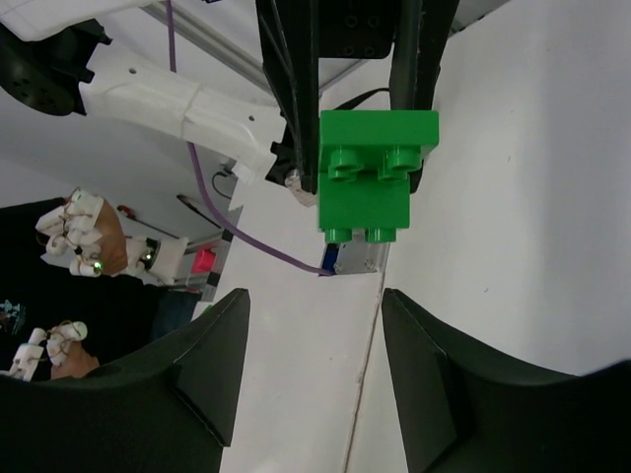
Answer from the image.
(1) Could you estimate how far point 54,241 is from the camera in inches? Format: JSON
Solution: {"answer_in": 34.6}
(2) Which of the two, point 227,302 or point 443,84, is further from the camera? Format: JSON
Solution: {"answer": "point 443,84"}
(3) Does point 163,289 fall at a range of less than 30 inches from the camera? Format: JSON
Solution: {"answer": false}
